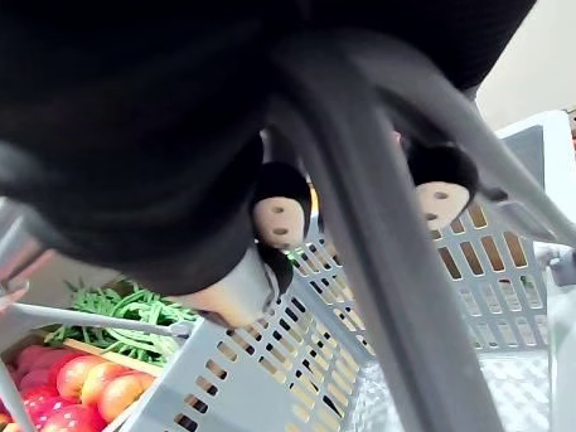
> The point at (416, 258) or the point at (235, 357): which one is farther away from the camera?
the point at (235, 357)
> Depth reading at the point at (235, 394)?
~29.0 cm
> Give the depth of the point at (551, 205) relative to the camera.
~11.0 cm
